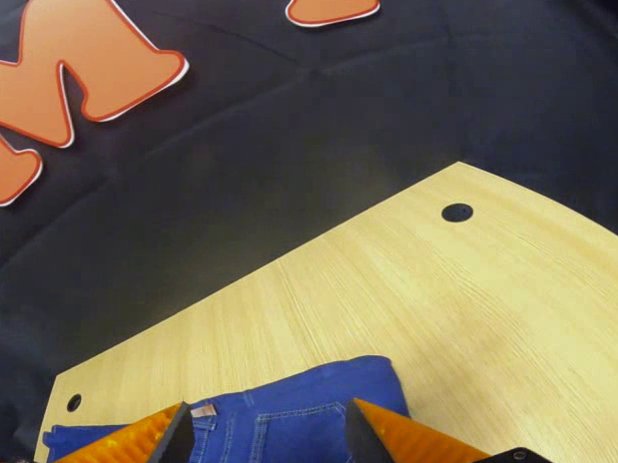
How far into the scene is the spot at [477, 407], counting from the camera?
The camera is 23.0cm from the spot at [477, 407].
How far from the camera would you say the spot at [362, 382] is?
The camera is 28.2cm from the spot at [362, 382].
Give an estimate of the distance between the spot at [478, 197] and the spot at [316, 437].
49.2cm or so.
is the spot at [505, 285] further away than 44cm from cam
No.
